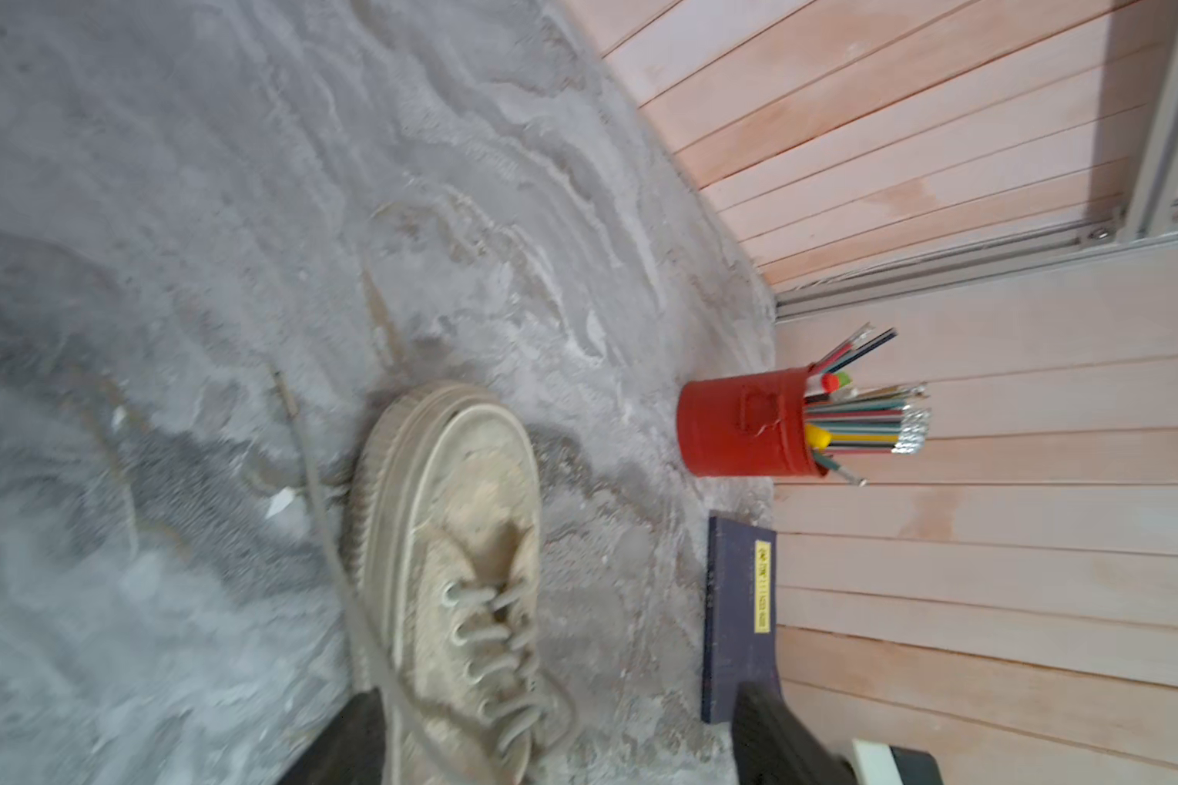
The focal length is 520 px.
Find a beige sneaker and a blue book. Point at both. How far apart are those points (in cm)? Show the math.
Beige sneaker: pixel (443, 533), depth ≈ 22.2 cm
Blue book: pixel (740, 623), depth ≈ 52.7 cm
Offset in the image plane ≈ 27.8 cm
Depth offset = 52.7 − 22.2 = 30.5 cm
Total distance = √(offset in the image plane² + depth offset²) = √(27.8² + 30.5²) = 41.3 cm
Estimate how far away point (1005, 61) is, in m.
0.440
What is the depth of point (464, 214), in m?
0.305
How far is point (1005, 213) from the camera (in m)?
0.600
